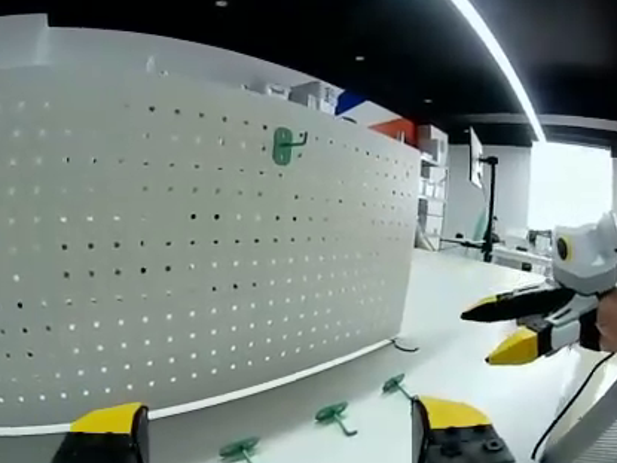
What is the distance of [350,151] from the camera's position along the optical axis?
0.43 m

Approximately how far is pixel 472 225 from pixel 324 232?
205.12 inches

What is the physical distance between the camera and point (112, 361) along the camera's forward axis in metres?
0.25

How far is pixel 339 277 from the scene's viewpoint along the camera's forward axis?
453 mm

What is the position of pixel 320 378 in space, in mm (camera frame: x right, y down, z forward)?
(21, 216, 430)

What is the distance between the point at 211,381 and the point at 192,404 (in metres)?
0.04

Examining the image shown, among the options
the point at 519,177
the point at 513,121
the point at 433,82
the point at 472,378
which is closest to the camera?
the point at 472,378

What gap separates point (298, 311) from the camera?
0.41 m

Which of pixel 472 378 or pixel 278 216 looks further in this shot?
pixel 472 378

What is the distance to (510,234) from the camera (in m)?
3.51

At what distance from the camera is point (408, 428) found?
12.62 inches

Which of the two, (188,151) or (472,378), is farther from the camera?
(472,378)

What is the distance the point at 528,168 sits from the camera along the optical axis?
448.1 centimetres

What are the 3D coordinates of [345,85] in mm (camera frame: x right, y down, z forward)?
(503, -1856, 3699)

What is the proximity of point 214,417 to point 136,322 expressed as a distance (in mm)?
149

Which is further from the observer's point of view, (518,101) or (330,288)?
(518,101)

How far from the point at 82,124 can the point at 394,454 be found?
1.495 ft

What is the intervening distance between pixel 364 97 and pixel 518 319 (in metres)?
4.25

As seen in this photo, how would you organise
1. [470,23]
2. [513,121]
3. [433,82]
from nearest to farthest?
[470,23] → [433,82] → [513,121]

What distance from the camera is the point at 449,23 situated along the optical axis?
2.29 metres

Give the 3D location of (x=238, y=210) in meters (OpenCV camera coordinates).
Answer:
(-0.075, -0.023, 0.333)

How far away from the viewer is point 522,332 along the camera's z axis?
0.730 feet

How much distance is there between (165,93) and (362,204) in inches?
12.18
